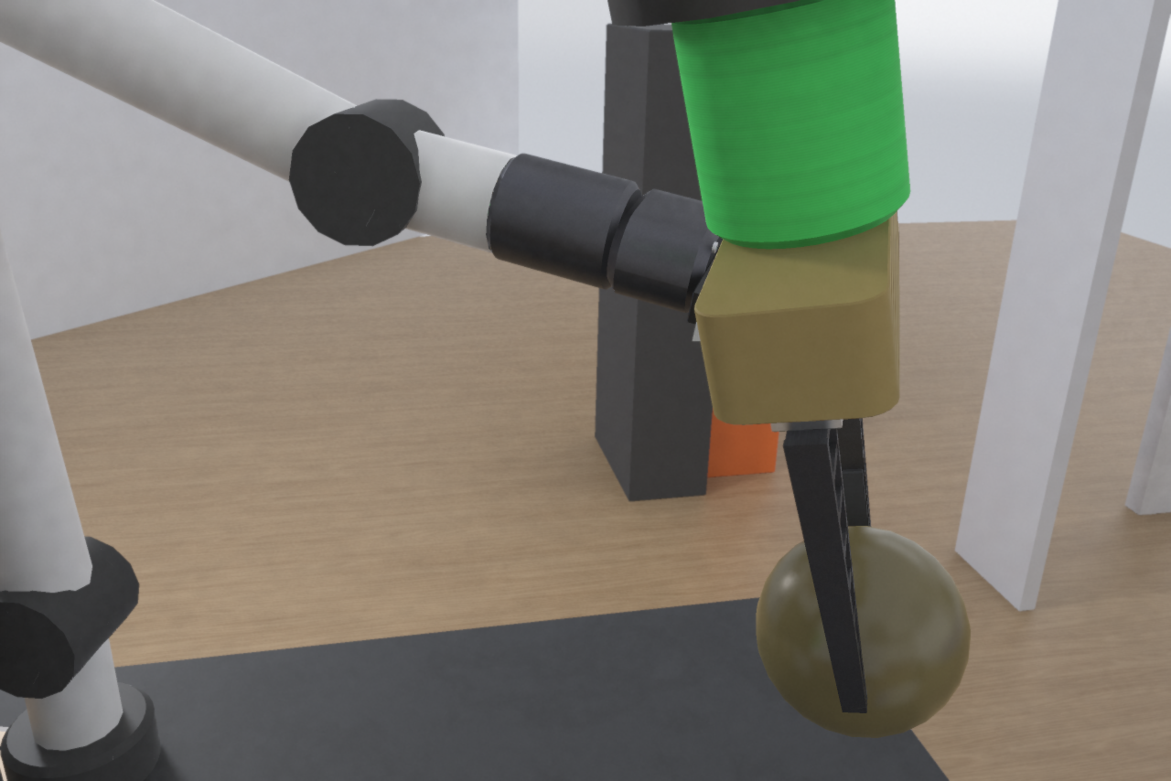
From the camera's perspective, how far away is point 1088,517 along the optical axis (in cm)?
240.5

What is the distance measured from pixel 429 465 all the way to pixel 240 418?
644 millimetres

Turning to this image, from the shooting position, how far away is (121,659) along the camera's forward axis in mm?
1821

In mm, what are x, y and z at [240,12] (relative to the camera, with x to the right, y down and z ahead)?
(-1330, -1457, 3810)

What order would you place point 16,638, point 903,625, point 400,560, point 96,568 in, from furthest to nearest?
point 400,560
point 96,568
point 16,638
point 903,625

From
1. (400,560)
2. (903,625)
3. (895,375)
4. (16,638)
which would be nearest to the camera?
(895,375)

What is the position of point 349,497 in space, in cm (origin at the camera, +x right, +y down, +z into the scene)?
(-57.5, 26.2, 241.3)

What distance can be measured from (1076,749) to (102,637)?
162.9 centimetres

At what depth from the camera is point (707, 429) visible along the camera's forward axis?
2.392m

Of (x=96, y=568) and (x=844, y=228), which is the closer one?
(x=844, y=228)

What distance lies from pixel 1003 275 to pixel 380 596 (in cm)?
350.8

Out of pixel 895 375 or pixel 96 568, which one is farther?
pixel 96 568

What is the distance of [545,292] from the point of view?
4.084m

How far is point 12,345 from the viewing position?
476 millimetres

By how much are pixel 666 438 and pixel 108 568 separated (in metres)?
1.885

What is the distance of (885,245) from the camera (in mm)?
230

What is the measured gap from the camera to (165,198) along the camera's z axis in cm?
372.2

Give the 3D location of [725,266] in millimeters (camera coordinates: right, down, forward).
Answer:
(34, -30, 240)

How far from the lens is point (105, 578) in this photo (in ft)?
1.785

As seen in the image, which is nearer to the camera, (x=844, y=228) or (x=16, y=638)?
(x=844, y=228)

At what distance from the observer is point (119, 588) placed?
1.808 feet

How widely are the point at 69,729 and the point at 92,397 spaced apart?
8.842 ft
